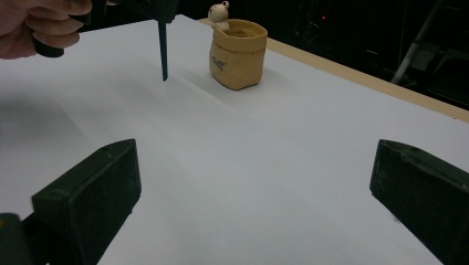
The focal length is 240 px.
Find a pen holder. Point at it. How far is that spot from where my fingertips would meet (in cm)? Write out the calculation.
Where the fingertips would meet: pixel (252, 150), depth ≈ 11.2 cm
Pen holder: pixel (240, 42), depth ≈ 29.7 cm
Ahead = object depth − fingertip depth = 29.7 − 11.2 = 18.5 cm
Right of the fingertips ≈ 0.0 cm
Down from the fingertips ≈ -12.1 cm
Total distance = √(ahead² + right² + down²) = √(18.5² + 0.0² + (-12.1)²) = 22.1 cm
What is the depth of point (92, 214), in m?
0.061
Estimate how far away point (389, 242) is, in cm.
18.2
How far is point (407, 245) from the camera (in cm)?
18.1
